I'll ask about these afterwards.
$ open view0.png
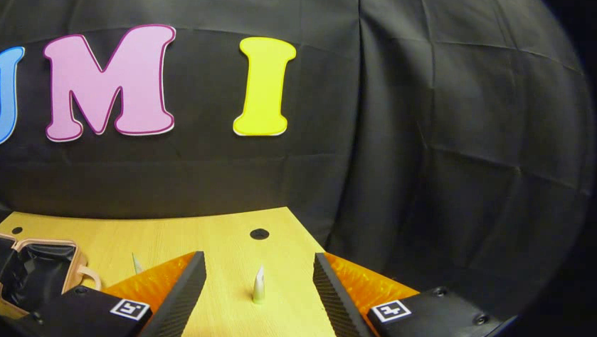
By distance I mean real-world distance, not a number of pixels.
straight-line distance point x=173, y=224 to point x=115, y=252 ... 21.7 centimetres
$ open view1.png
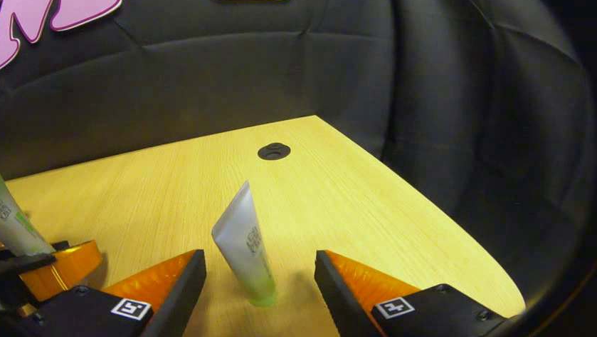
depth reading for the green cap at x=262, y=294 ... 14.1 centimetres
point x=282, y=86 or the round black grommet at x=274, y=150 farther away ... Point x=282, y=86
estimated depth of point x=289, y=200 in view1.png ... 28.0 centimetres
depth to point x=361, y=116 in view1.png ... 59.8 centimetres
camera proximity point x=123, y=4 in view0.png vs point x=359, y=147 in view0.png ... Point x=123, y=4 in view0.png
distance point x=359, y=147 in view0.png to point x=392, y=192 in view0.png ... 22.6 centimetres
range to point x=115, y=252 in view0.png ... 41.9 centimetres
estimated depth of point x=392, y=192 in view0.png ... 76.7 centimetres
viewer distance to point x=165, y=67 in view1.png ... 32.4 centimetres
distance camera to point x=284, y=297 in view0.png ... 41.4 centimetres
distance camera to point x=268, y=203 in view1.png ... 27.5 centimetres
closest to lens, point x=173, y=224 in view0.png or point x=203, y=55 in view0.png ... Point x=203, y=55 in view0.png
